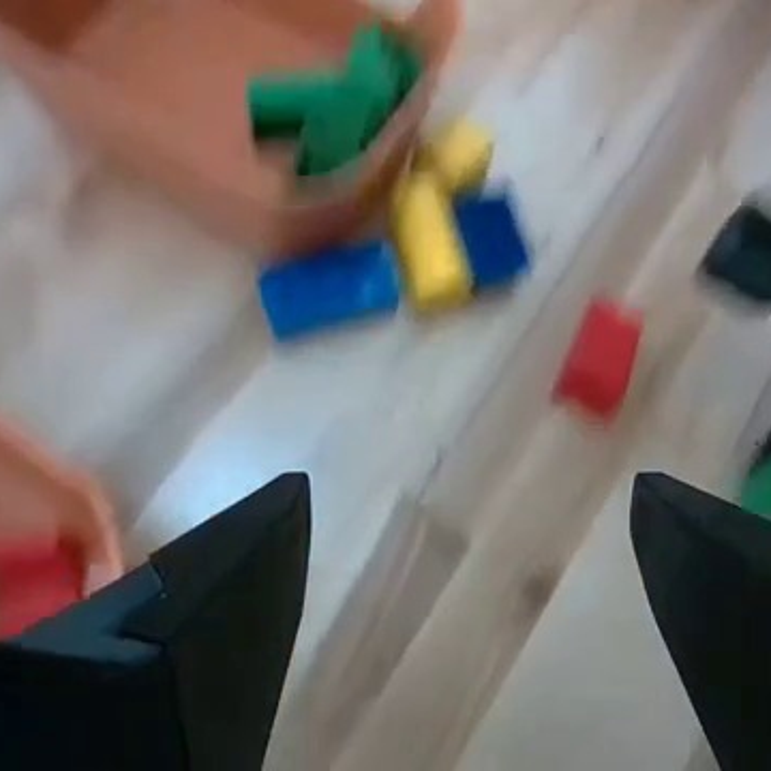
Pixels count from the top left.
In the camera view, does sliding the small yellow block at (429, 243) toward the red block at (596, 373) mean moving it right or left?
Right.

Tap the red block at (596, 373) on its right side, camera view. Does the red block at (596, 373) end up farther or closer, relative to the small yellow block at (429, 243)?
Closer.

